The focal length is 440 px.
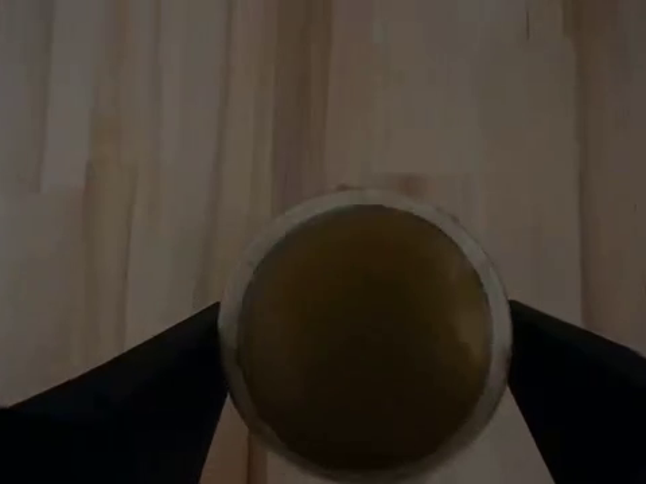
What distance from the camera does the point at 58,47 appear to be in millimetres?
223

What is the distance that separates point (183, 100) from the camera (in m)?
0.214

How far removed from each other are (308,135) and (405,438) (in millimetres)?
154

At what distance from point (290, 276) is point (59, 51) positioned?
0.697ft

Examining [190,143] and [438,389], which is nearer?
[438,389]

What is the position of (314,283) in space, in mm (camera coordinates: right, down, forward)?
(-2, 8, 87)

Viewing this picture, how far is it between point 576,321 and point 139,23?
0.253 metres

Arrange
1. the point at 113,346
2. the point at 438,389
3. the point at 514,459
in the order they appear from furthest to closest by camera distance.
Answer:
the point at 113,346 → the point at 514,459 → the point at 438,389

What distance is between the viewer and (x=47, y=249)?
0.213 meters

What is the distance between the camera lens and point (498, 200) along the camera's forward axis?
0.196 metres

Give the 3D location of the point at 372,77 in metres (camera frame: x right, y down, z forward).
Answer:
(0.023, -0.078, 0.207)

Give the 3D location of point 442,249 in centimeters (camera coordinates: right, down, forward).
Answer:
(2.4, 0.1, 8.5)

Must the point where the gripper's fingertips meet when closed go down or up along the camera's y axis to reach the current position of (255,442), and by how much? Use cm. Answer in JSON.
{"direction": "down", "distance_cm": 7.0}

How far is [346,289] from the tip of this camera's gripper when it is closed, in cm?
2.6

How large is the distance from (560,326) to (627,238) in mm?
137

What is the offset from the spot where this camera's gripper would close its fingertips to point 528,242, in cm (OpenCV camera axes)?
(8.0, -2.0, 8.4)

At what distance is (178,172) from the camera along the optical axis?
0.211 m

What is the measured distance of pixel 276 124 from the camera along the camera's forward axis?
209mm

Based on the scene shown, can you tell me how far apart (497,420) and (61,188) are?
231mm

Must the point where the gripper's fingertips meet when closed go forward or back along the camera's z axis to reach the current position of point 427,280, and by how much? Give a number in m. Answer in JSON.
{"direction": "back", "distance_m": 0.024}

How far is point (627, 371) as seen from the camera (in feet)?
0.218

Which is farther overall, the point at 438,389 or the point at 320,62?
the point at 320,62

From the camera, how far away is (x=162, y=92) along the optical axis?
21.6 centimetres

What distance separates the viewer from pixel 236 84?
0.213 metres

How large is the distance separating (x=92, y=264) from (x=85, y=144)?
0.060m

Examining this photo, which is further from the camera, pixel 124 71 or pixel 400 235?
pixel 124 71

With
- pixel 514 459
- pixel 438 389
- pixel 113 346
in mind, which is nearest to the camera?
pixel 438 389
